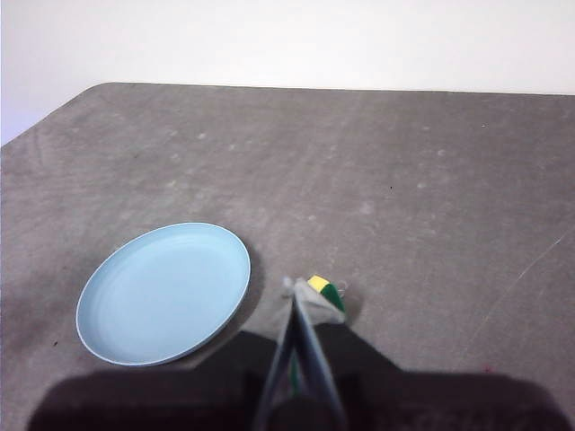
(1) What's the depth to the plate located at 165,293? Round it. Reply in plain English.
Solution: Maybe 48 cm.
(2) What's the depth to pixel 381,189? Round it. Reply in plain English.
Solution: Maybe 57 cm.
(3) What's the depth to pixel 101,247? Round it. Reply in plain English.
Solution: Maybe 57 cm.
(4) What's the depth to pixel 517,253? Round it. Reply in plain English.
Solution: Maybe 45 cm.
